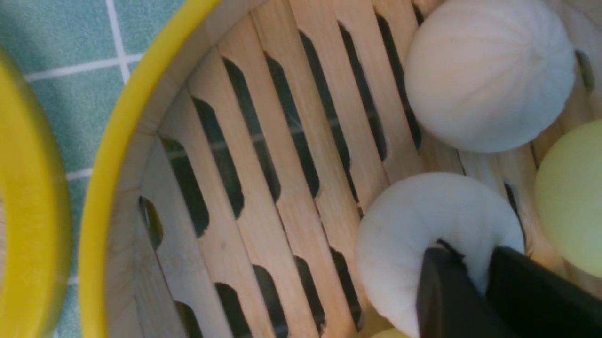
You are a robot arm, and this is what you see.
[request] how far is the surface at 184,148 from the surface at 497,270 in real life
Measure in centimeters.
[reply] 10.5 centimeters
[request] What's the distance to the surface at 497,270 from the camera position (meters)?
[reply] 0.109 meters
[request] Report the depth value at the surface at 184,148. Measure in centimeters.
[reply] 14.8 centimeters
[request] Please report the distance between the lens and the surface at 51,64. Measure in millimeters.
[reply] 154 millimeters
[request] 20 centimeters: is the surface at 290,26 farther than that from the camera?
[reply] No
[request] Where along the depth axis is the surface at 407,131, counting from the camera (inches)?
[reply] 6.0 inches
